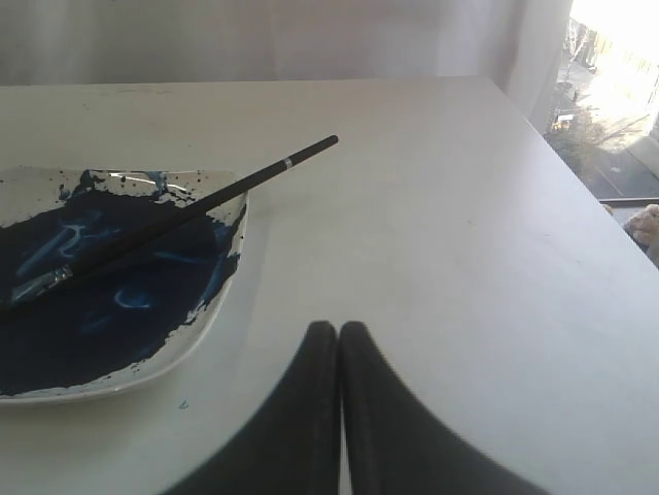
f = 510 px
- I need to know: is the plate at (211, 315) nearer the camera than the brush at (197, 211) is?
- yep
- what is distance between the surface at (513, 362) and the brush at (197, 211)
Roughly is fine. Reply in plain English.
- I'd say 25 cm.
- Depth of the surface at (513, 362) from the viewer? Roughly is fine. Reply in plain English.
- Depth: 31 cm.
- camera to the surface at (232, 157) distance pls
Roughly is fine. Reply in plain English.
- The depth is 53 cm.
